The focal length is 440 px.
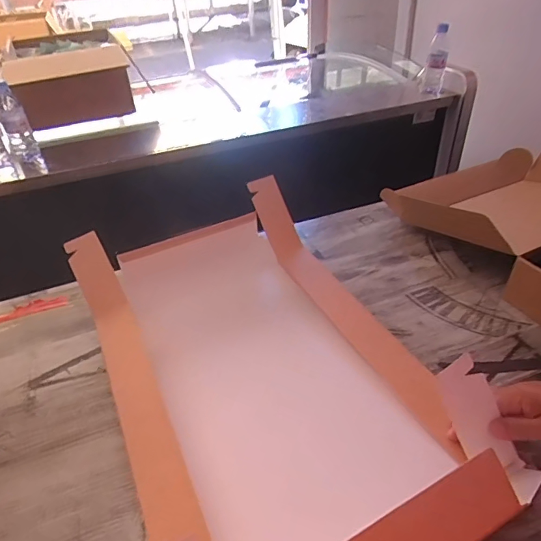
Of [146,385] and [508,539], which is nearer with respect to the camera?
[508,539]

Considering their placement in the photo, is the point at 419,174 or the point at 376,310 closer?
the point at 376,310

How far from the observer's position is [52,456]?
0.544m

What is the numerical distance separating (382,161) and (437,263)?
0.682 m

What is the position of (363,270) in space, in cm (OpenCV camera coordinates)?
(17.1, 0.0, 80.1)

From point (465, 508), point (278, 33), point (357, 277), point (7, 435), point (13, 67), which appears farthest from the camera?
point (278, 33)

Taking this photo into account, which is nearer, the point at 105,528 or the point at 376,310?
the point at 105,528

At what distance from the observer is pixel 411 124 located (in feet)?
4.437

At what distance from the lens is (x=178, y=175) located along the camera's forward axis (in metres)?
1.225

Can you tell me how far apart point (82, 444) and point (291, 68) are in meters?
2.002

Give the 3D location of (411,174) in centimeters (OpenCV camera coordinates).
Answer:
(48.7, -33.2, 150.2)

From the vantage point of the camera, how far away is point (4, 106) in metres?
1.008

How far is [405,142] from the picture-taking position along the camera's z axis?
1388 mm

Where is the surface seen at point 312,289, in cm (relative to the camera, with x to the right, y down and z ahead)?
(7.2, 3.2, 73.8)

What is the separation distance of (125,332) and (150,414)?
14.3cm

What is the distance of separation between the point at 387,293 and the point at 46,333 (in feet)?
1.876

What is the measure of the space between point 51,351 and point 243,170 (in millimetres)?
721

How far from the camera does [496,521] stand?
0.399 meters

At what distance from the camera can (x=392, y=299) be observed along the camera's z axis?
2.389 feet

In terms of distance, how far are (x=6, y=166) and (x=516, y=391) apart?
3.816 ft

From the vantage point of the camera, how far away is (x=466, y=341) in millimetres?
648

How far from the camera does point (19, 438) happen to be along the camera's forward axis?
0.568m

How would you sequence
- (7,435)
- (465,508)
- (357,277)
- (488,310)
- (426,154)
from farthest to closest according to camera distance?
(426,154) > (357,277) > (488,310) > (7,435) > (465,508)
